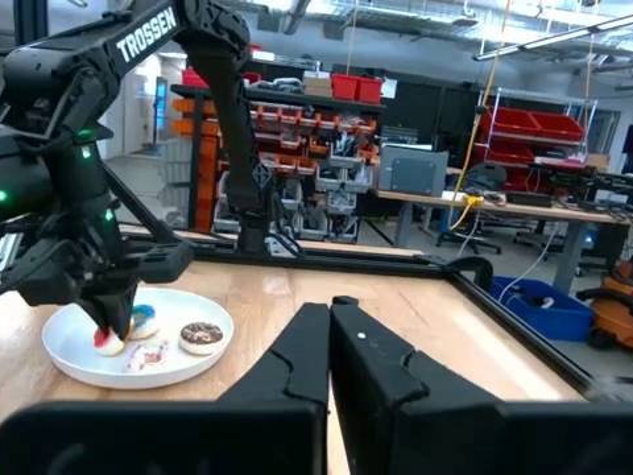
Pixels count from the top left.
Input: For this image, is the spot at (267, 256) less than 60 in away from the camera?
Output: yes
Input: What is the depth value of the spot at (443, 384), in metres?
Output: 0.062
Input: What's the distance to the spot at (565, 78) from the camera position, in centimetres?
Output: 517.4
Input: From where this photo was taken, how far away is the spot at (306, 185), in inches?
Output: 97.7
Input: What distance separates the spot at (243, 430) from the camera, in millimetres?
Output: 33
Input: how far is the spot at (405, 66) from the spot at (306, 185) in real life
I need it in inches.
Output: 127.6
